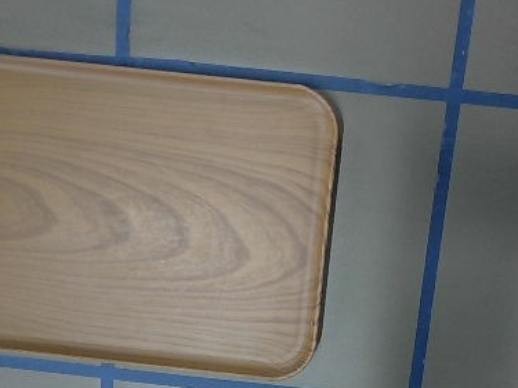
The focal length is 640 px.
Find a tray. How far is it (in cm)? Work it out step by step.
Location: (115, 214)
Edges: (102, 359), (133, 69)
Size in the image = √((133 − 102)² + (359 − 69)²) = 292 px
True size ≈ 22.5 cm
Distance from the camera = focal length × true size ÷ size in the image = 640 × 22.5 ÷ 292 = 49.3 cm
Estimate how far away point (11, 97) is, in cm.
47.2
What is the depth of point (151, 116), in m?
0.471
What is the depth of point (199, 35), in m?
0.461
